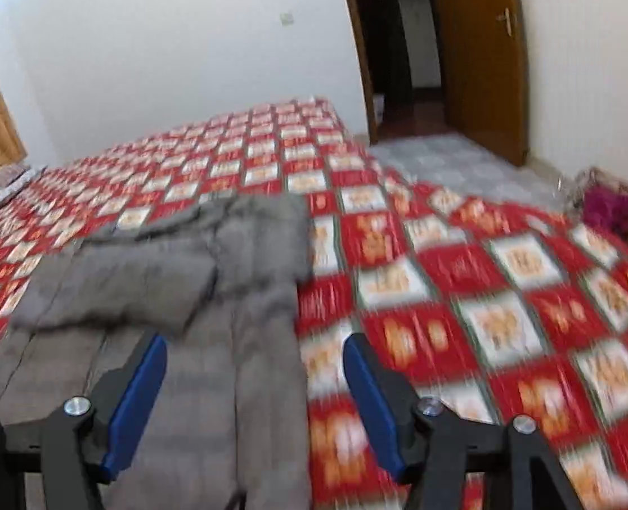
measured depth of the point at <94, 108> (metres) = 2.04
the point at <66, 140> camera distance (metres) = 2.11
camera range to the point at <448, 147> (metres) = 2.36
